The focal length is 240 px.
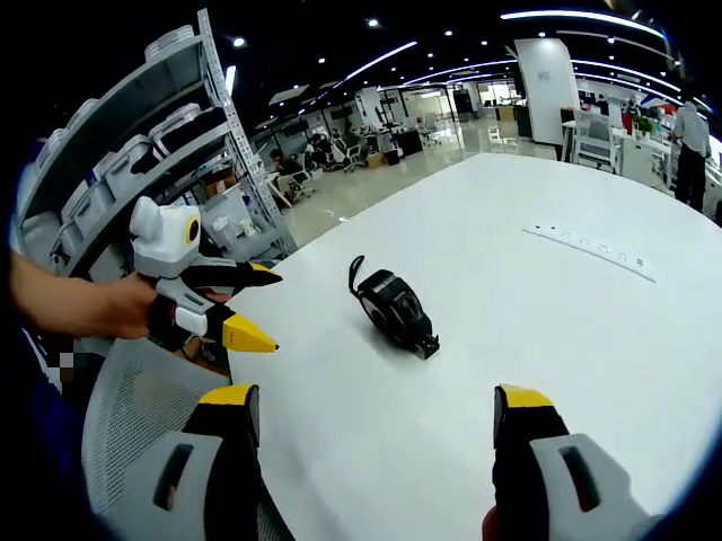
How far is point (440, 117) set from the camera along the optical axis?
5.151m

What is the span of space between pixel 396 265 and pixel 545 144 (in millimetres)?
5353

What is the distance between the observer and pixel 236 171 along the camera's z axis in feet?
3.461

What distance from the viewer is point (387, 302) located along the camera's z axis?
0.838 ft

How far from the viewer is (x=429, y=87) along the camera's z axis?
488.1 centimetres

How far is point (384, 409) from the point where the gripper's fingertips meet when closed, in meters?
0.133

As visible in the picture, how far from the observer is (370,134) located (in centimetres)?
476.5

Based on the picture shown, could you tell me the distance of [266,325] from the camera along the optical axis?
0.414m

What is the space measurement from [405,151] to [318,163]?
2249mm

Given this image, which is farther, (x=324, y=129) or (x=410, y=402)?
(x=324, y=129)

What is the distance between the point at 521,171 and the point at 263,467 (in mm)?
953

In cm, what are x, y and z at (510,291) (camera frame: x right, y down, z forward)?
(19.5, 2.1, 29.6)

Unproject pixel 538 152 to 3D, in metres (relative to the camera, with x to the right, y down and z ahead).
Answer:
(3.039, -2.246, 3.132)

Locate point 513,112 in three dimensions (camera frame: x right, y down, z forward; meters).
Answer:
(3.411, -3.930, 3.960)

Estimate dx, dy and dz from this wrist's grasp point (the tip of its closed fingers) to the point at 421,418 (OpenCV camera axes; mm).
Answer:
(47, 83, 83)

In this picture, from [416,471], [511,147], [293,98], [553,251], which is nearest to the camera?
[416,471]

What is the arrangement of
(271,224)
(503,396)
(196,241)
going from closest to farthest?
(503,396)
(196,241)
(271,224)

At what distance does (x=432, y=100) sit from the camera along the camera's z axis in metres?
5.044

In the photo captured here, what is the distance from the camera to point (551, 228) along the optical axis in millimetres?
367

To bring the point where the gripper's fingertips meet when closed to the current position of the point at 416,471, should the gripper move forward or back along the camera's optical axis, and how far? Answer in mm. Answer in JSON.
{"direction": "forward", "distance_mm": 39}

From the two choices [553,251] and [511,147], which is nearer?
[553,251]

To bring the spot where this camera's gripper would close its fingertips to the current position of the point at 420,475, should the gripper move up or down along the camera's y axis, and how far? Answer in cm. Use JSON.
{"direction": "down", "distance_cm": 12.1}

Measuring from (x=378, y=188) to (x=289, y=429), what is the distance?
3.584 m

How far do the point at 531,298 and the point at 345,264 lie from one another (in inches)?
13.77

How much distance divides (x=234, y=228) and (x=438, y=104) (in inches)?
255.38

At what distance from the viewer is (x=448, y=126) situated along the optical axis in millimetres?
5072

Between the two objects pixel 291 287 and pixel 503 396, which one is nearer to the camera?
pixel 503 396
